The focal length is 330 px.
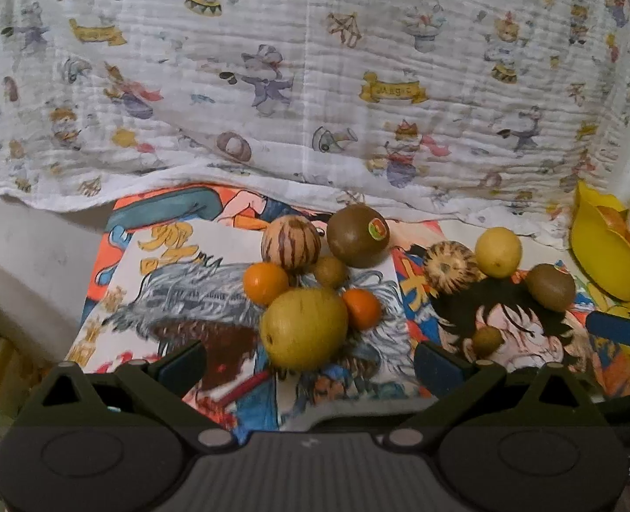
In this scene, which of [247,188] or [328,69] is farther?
[247,188]

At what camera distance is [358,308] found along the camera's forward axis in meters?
0.236

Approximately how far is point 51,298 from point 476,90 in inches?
30.16

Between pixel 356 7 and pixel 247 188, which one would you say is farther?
pixel 247 188

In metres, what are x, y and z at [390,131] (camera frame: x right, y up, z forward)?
(0.078, 0.129, 0.314)

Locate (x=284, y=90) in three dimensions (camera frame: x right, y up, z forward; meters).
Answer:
(-0.029, 0.158, 0.280)

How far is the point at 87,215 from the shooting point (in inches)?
14.72

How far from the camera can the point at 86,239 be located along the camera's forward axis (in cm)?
40.0

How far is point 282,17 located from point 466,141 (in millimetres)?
236

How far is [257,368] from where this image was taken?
209mm

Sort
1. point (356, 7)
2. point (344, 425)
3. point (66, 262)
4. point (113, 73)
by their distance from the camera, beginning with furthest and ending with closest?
point (66, 262), point (113, 73), point (356, 7), point (344, 425)

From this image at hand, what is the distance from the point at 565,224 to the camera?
42.0 centimetres

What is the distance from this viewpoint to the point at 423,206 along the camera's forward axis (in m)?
0.374

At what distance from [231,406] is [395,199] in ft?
0.917

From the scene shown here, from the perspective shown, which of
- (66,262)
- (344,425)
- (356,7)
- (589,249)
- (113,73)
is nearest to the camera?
(344,425)

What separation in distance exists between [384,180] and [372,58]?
136 millimetres

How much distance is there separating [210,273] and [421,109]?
0.261 m

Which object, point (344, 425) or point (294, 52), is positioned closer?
point (344, 425)

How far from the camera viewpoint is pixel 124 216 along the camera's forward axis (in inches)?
11.24

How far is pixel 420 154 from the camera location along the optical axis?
1.094 ft

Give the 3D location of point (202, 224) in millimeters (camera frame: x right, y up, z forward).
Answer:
(-107, 30, 295)

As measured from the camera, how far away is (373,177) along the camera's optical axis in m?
0.344

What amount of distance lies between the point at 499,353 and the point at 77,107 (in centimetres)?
49.6
